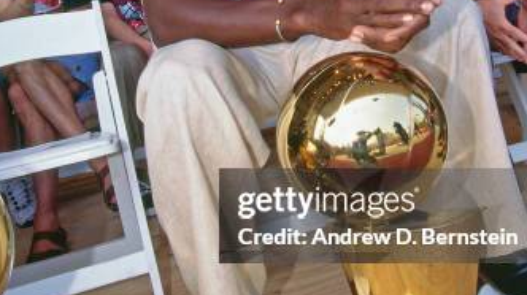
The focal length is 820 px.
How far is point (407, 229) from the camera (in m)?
1.000
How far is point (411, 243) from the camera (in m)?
1.002
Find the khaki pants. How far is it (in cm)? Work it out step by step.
Pixel: (227, 134)
Opposite edges: (157, 206), (488, 67)
Size in the image = √((488 − 157)² + (206 − 67)²) = 359 px
True size ≈ 54.0 cm
Distance from the camera = focal length × true size / size in the image = 820 × 54.0 / 359 = 123.3 cm
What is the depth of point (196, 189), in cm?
120.7
